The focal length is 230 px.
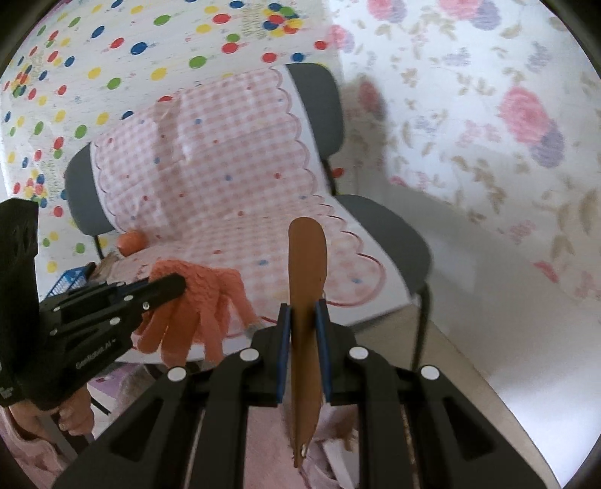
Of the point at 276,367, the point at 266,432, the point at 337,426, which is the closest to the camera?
the point at 276,367

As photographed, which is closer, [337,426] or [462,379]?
[337,426]

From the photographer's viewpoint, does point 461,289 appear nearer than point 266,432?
No

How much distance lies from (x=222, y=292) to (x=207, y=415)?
15.6 centimetres

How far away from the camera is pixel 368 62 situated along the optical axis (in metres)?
0.522

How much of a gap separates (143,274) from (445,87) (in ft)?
2.468

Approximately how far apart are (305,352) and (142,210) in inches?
22.81

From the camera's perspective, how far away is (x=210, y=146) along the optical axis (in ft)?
1.565

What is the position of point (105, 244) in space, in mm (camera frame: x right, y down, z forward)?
(-677, -8, 598)

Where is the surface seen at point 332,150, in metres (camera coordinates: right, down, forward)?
(0.076, -0.226, 0.524)

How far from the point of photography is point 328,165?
0.547 m

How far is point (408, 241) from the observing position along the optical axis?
1.070 feet

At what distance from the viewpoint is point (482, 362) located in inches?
18.41

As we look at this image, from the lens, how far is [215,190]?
52.7 cm

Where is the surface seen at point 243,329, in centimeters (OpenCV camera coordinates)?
(-6.8, 10.0, 25.7)

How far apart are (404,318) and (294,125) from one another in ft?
2.337

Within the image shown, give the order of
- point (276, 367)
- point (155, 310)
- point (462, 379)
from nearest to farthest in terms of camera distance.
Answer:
point (276, 367) → point (155, 310) → point (462, 379)

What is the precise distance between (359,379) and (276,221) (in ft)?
1.417

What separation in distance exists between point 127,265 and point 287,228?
0.413 metres

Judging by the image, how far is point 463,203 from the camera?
449mm

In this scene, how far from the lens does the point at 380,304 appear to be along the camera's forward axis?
258 mm

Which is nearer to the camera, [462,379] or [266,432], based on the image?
[266,432]

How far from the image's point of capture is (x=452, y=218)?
0.500m
